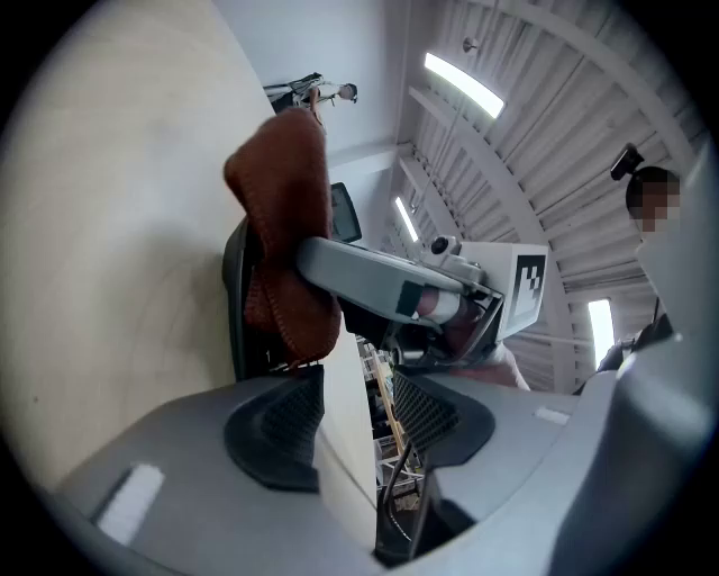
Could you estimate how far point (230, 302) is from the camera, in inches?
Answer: 3.5 in from the camera.
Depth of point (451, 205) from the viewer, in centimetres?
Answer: Around 290.2 cm.
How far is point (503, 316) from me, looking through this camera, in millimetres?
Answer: Approximately 104 mm.
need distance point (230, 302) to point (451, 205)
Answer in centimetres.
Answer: roughly 372.3 cm
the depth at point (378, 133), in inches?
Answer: The depth is 107.3 in.
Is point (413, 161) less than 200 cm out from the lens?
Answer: no
